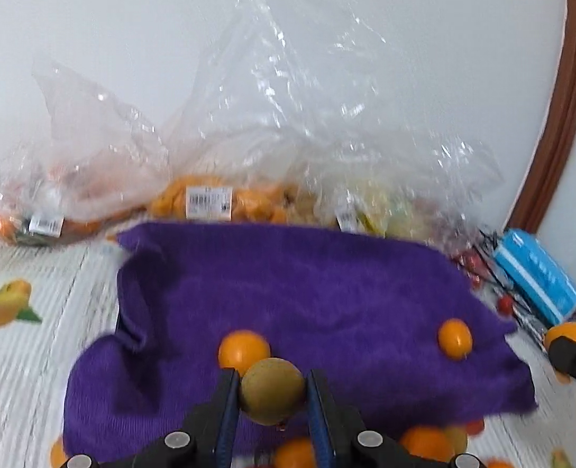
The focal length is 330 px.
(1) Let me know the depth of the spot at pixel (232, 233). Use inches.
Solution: Approx. 12.2 in.
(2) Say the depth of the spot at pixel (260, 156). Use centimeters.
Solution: Approx. 33.9 cm.
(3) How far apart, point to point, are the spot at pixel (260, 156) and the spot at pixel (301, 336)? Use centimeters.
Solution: Approx. 19.1 cm.
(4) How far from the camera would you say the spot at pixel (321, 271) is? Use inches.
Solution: Approx. 12.9 in.
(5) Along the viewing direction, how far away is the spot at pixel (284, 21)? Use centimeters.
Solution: Approx. 28.0 cm.
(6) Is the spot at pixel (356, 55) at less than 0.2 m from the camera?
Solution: No.
